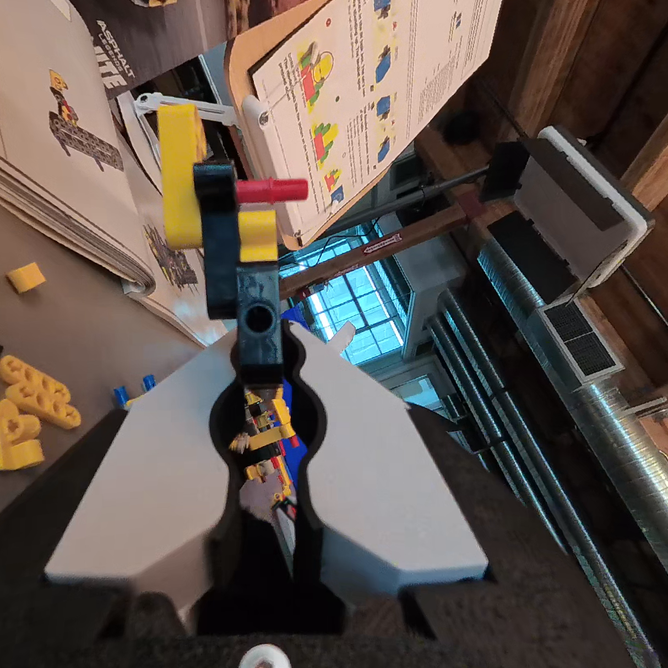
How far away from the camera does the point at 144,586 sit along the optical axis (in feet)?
0.187

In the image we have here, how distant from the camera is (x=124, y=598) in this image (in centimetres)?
5.5

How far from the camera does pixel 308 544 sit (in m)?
0.073

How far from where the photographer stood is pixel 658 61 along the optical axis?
320.9cm

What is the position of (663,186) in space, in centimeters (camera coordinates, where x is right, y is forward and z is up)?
(208.7, 333.9, 92.7)

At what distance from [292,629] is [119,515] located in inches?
9.71

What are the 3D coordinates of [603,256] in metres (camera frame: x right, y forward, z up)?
(0.484, 0.925, 0.135)

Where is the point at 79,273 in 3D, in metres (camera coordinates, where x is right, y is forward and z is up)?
(-0.130, 0.208, 0.029)

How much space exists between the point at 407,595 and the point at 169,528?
0.120 feet

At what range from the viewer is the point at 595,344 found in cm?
374.7

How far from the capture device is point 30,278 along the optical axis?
152 mm

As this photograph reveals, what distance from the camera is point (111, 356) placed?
0.678 ft

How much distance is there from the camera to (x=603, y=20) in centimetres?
347.8

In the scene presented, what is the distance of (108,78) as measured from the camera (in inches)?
14.00
